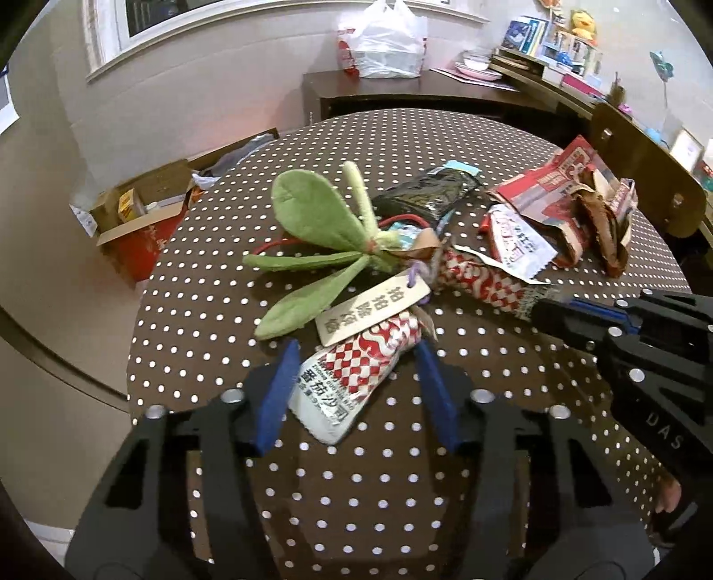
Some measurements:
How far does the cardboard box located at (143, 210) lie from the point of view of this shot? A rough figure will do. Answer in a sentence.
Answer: Relative to the camera, the cardboard box located at (143, 210) sits at a depth of 0.89 meters.
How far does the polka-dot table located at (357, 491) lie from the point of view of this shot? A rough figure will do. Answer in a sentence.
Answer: Relative to the camera, the polka-dot table located at (357, 491) sits at a depth of 0.09 meters.
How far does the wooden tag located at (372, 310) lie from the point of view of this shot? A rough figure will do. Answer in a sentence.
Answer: Relative to the camera, the wooden tag located at (372, 310) sits at a depth of 0.13 meters.
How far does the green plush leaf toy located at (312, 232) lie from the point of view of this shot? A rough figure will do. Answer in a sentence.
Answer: Relative to the camera, the green plush leaf toy located at (312, 232) sits at a depth of 0.14 meters.
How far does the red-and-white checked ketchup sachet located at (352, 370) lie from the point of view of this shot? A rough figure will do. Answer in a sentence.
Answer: Relative to the camera, the red-and-white checked ketchup sachet located at (352, 370) sits at a depth of 0.12 meters.
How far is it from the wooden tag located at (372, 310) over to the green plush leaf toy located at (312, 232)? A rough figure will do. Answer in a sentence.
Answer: In the real scene, the wooden tag located at (372, 310) and the green plush leaf toy located at (312, 232) are separated by 0.05 meters, point to point.
